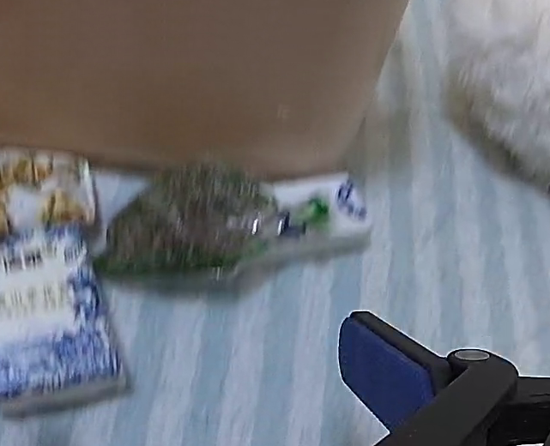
* **the blue-and-white patterned carton at pixel 40,316 vs the point at 407,380 farther:** the blue-and-white patterned carton at pixel 40,316
* **the tan plastic basket at pixel 92,15 vs the point at 504,132 farther:** the point at 504,132
* **the point at 372,304 vs the point at 124,382 farther:** the point at 372,304
* **the point at 127,438 vs the point at 104,237 farther:** the point at 104,237
* **the point at 323,430 distance from lens:** 8.8 in
* **line length the tan plastic basket at pixel 92,15 to the blue-and-white patterned carton at pixel 40,316:** 4.1 in
* **the point at 372,304 to the point at 504,132 straight line:** 4.6 in
